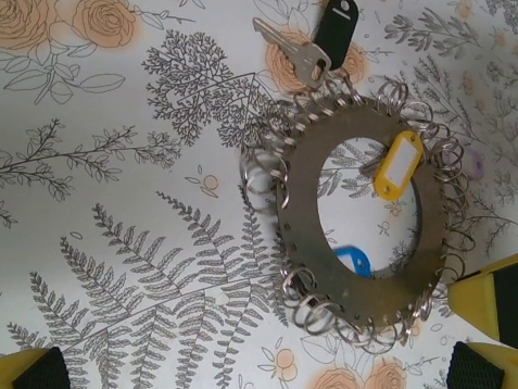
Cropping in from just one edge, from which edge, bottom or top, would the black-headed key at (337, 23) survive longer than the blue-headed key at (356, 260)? Bottom
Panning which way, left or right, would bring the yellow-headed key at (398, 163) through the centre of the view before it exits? Right
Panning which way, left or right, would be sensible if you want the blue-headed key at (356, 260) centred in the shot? Right
